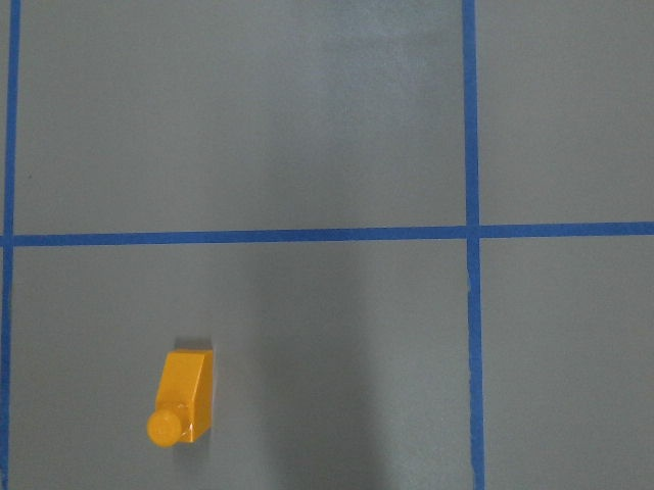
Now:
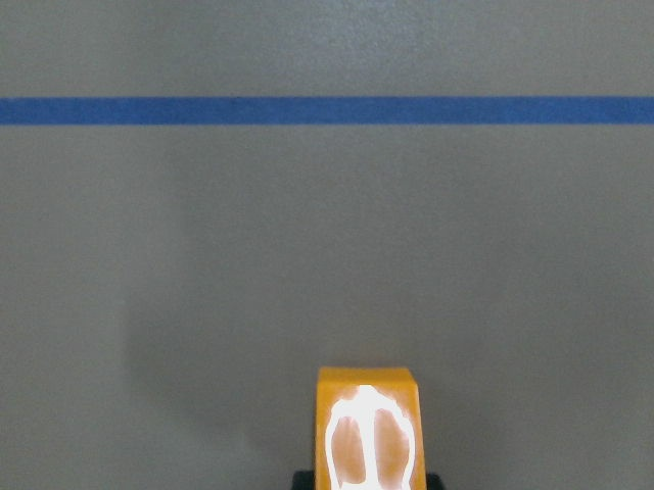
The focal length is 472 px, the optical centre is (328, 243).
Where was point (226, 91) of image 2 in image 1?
[128, 230]
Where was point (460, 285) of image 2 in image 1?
[223, 311]
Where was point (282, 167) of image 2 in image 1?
[151, 262]
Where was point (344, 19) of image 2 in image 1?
[175, 199]
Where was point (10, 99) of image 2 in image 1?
[45, 235]
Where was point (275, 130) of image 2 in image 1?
[148, 246]
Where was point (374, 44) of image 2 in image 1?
[187, 209]
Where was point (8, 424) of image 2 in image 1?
[45, 369]
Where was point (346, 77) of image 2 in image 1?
[176, 223]
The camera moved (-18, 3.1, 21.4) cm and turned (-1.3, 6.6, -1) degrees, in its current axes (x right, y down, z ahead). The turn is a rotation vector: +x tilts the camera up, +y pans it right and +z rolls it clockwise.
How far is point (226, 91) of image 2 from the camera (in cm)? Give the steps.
In image 1: (128, 230)
Lens distortion: small
Without the rotation = (128, 230) rotated by (1.3, -6.6, 1) degrees = (60, 214)
Disparity in x = 60 - 226 = -166 px
Pixels from centre = 60 - 328 = -268 px
Depth = (focal length * move right - pixels from centre * move ahead) / disparity = (472 * (-18) - (-268) * 21.4) / (-166) = (-8496 - (-5735.2)) / (-166) = -2760.8 / (-166) = 16.6 cm
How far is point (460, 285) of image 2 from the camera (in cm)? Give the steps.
In image 1: (223, 311)
Lens distortion: small
Without the rotation = (223, 311) rotated by (1.3, -6.6, 1) degrees = (163, 300)
Disparity in x = 163 - 460 = -297 px
Pixels from centre = 163 - 328 = -165 px
Depth = (focal length * move right - pixels from centre * move ahead) / disparity = (472 * (-18) - (-165) * 21.4) / (-297) = (-8496 - (-3531)) / (-297) = -4965 / (-297) = 16.7 cm
